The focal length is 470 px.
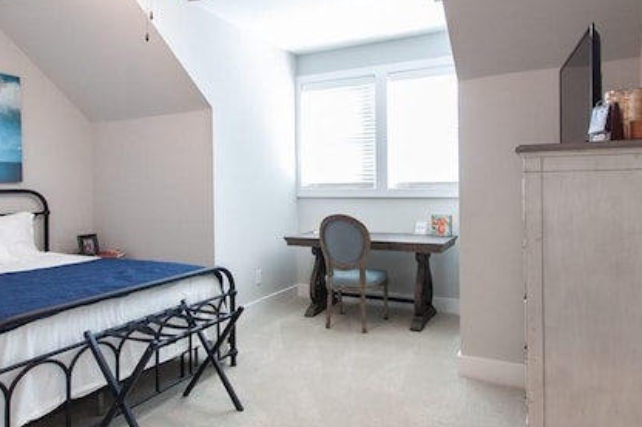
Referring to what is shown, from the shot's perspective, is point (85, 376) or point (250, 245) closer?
point (85, 376)

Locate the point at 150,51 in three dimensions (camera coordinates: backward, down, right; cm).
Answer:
(-344, -123, -129)

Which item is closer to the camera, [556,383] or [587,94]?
[556,383]

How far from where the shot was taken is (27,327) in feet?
6.33

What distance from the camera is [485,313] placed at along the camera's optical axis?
289cm

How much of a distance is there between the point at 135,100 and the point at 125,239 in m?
1.28

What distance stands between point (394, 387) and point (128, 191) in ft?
9.47

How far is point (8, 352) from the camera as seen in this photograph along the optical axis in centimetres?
185

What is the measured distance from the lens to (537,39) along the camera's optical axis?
2.47 m

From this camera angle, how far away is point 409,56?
436cm

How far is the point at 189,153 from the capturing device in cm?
390

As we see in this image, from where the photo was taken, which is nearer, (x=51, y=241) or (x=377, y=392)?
(x=377, y=392)

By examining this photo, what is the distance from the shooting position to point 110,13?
3.22 metres

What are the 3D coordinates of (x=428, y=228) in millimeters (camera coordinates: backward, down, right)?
(-4325, 132, 985)

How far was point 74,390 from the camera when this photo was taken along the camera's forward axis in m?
2.14

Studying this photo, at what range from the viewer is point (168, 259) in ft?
13.3

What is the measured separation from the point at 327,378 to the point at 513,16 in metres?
2.31

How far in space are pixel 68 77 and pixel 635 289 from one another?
13.9 feet

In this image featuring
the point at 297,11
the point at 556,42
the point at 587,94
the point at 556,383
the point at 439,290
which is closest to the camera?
the point at 556,383

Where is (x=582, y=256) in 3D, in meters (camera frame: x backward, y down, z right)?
(-1.59, 0.14, 0.88)

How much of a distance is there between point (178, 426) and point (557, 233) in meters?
1.95

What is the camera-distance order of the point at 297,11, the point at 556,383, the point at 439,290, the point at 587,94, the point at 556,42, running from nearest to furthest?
the point at 556,383, the point at 587,94, the point at 556,42, the point at 297,11, the point at 439,290

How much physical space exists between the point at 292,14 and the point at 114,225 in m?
2.51
